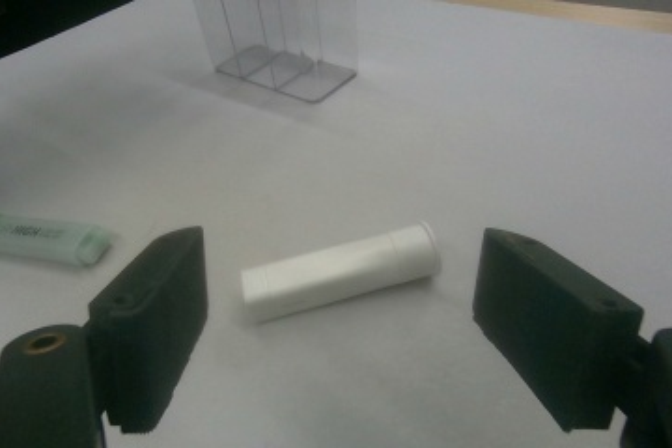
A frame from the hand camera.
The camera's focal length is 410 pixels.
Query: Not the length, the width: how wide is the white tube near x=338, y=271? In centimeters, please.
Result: 2.4 cm.
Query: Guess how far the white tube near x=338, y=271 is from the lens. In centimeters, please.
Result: 18.0 cm.
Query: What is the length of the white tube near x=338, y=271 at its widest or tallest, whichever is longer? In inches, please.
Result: 3.5 in.
